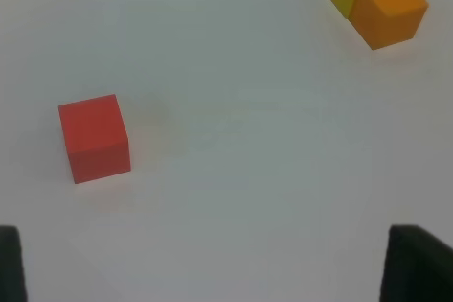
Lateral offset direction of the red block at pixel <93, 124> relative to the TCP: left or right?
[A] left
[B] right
A
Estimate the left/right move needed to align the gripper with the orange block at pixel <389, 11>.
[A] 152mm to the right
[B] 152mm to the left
A
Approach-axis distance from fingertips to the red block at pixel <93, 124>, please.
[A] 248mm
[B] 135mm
A
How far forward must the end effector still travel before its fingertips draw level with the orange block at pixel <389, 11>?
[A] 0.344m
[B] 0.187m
A
